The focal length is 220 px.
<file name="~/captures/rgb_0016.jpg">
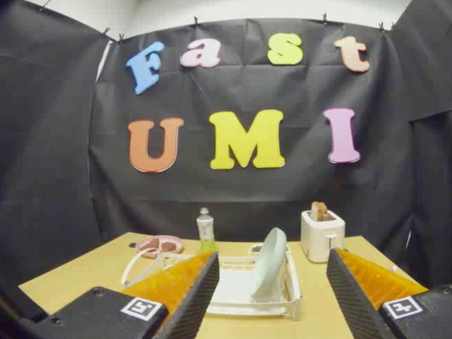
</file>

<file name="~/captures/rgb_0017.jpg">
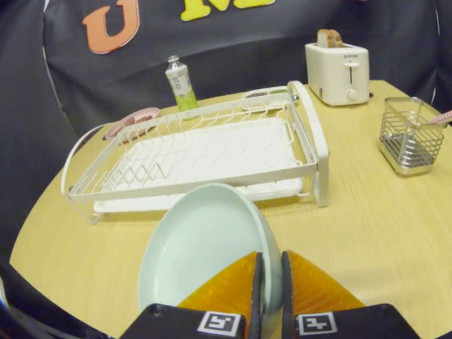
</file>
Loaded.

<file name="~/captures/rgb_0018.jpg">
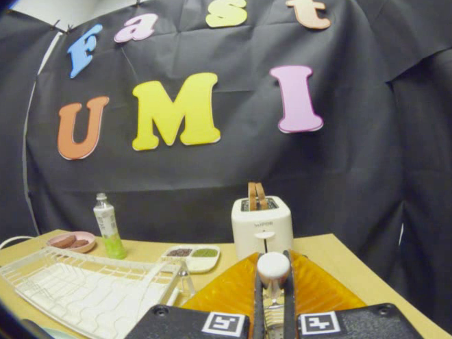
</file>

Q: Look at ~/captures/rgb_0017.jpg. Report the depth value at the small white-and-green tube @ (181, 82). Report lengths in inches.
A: 22.1 in
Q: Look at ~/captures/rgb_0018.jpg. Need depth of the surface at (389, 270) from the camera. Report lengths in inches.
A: 25.8 in
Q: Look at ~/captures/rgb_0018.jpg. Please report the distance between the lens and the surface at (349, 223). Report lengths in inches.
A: 27.4 in
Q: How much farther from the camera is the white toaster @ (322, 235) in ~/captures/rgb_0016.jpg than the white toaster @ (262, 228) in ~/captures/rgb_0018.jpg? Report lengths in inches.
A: 9.5 in
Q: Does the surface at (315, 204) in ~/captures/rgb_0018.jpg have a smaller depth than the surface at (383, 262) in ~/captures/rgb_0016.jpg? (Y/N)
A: N
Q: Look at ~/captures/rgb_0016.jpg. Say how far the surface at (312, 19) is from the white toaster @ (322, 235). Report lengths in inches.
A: 54.4 in
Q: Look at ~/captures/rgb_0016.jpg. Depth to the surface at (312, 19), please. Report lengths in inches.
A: 38.8 in
